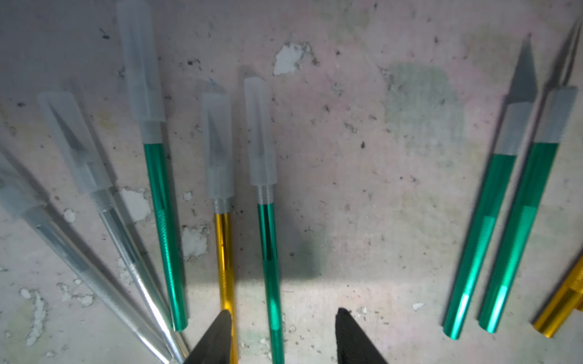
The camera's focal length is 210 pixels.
[request] How far is point (87, 108) away from point (289, 299), in m?
[reply] 0.128 m.
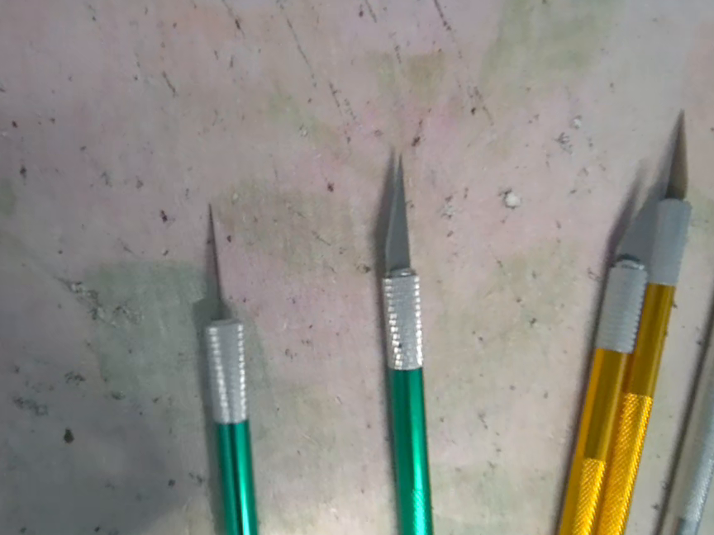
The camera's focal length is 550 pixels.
[request] How far is point (501, 316) away from point (198, 205), in m?
[reply] 0.078 m.
